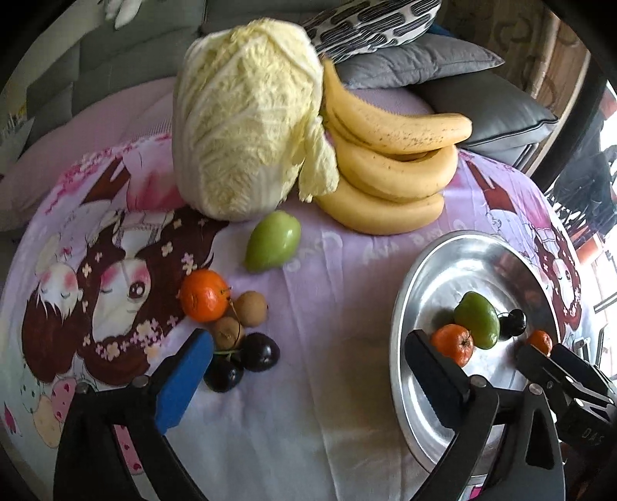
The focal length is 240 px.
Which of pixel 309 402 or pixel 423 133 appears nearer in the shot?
pixel 309 402

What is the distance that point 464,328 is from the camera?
15.1 centimetres

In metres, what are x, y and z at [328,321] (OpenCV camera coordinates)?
(0.016, 0.043, 0.177)

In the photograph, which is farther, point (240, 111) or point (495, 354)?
point (495, 354)

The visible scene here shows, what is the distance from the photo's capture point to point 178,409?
6.6 cm

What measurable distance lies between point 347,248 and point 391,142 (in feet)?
0.332

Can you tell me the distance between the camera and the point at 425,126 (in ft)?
0.543

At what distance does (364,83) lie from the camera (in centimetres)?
37.0

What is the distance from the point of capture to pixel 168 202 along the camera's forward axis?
22.6 centimetres

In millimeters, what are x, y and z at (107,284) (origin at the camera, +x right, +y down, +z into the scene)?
(-200, 19, 174)

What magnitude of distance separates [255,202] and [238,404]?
152 millimetres

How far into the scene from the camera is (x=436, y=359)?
0.267 feet

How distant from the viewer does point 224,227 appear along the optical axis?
0.703 feet

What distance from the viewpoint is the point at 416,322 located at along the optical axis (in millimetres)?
176

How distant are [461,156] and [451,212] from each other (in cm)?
17.3

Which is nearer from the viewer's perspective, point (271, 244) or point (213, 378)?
point (213, 378)

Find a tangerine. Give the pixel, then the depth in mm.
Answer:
[203,294], 151 mm

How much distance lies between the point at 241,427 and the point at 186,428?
0.045 meters
